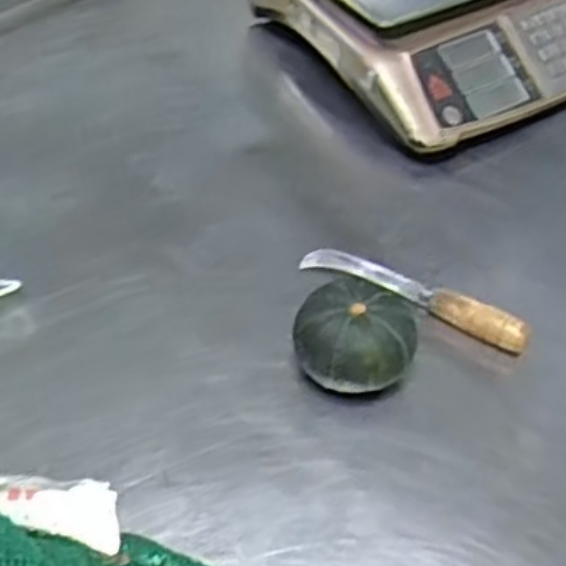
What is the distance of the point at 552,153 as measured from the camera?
2.880ft

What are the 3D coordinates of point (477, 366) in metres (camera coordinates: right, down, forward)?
(0.159, 0.068, 0.718)

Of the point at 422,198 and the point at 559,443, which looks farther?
the point at 422,198

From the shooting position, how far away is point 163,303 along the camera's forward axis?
0.75 metres

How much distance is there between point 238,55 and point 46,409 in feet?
1.70

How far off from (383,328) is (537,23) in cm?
45.2

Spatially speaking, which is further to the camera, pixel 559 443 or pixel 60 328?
pixel 60 328

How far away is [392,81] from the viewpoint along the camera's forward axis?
0.86m

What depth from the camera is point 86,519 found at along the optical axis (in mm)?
503

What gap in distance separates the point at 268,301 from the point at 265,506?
198 mm

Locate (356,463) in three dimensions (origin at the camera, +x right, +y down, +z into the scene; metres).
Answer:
(0.055, 0.134, 0.660)

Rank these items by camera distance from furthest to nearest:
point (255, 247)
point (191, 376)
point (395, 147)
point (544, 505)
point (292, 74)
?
point (292, 74)
point (395, 147)
point (255, 247)
point (191, 376)
point (544, 505)

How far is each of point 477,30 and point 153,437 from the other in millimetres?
540

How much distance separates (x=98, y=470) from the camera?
0.66 meters

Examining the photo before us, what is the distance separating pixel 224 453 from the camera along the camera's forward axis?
0.66 m

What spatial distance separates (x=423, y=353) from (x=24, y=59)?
21.97 inches

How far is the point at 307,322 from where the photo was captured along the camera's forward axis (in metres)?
0.67

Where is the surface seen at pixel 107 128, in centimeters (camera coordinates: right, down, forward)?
(-17.9, -15.8, 89.2)

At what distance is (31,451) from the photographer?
2.198ft

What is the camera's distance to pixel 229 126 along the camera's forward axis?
3.050 feet

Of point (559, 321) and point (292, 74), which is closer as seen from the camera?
point (559, 321)

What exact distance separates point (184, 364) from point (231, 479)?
0.11 m

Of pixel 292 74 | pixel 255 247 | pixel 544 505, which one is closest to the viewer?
pixel 544 505
